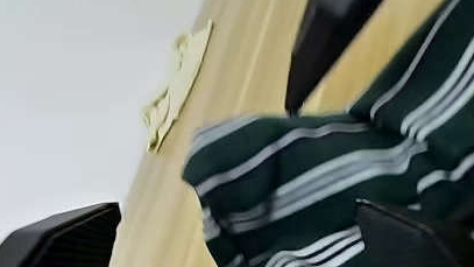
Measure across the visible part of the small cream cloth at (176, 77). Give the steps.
True size ≈ 19.9 cm
Edge pixels: (148, 139), (200, 29)
Size in pixels = √((200 - 148)² + (139 - 29)²) = 122 px
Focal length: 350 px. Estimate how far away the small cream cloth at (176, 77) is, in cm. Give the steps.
Depth = focal length · true size / size in pixels = 350 · 19.9 / 122 = 57.1 cm
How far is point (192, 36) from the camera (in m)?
0.593
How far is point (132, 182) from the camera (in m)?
0.591
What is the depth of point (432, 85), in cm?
14.0
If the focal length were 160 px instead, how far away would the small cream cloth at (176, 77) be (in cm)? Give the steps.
Depth = focal length · true size / size in pixels = 160 · 19.9 / 122 = 26.1 cm
